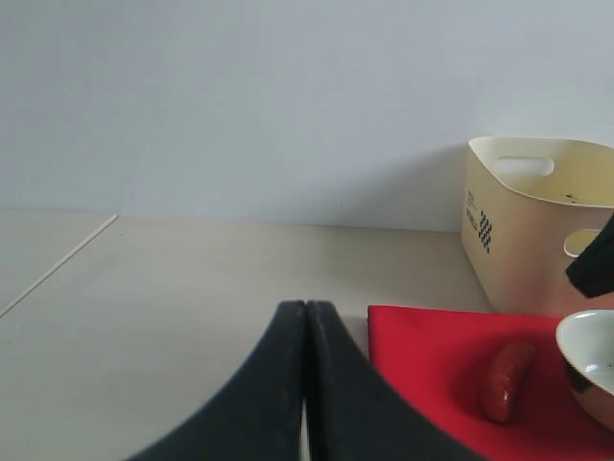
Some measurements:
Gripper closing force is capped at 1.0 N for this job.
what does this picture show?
A tabletop with a red cloth holding a dark red elongated object and a white bowl, with a cream plastic bin behind it and a dark gripper in the foreground.
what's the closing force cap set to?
The closing force cap is 1.0 N.
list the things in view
red cloth, dark red elongated object, white bowl, cream bin, table, wall, dark gripper parts
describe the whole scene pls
A pale table stands against a plain light wall, with most of its left side empty. On the right, a red cloth has a dark red elongated object and a white bowl on it, and a cream plastic bin with handle cutouts sits behind. A blurry dark gripper points in from the bottom, and another dark part shows at the right edge.
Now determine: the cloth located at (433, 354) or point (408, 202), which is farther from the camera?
point (408, 202)
